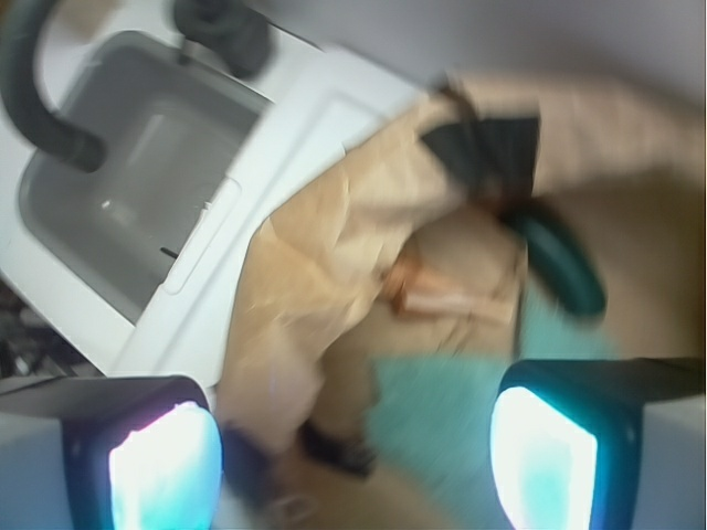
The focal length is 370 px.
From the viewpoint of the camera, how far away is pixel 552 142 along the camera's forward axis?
104 millimetres

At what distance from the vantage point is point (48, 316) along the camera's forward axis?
0.275 m

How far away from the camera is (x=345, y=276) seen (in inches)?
4.46

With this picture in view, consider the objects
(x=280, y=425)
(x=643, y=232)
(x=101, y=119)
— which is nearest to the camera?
(x=280, y=425)

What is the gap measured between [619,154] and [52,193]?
1.292 feet

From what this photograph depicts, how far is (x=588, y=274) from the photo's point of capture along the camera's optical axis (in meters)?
0.181

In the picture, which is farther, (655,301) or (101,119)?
(101,119)

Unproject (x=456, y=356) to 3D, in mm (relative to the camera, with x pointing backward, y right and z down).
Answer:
(-194, 65, 46)

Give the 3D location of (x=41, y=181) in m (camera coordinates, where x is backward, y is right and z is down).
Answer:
(-0.298, -0.257, -0.078)

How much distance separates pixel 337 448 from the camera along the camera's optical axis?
19.9 cm

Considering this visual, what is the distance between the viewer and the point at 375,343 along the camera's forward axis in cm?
20.5

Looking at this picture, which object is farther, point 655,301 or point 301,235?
point 655,301

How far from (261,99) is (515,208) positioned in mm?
182

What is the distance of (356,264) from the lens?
0.112m

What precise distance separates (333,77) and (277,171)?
6.9 cm

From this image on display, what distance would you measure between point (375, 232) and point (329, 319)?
3.0 centimetres

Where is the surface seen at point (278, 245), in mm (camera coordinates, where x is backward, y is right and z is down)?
(-123, -19, -8)

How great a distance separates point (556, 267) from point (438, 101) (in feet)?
0.419

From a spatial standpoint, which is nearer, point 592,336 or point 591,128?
point 591,128

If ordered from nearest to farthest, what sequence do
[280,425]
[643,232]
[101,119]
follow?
[280,425] → [643,232] → [101,119]

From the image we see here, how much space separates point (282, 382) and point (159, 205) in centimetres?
28.9

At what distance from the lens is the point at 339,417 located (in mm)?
200

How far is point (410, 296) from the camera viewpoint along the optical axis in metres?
0.184
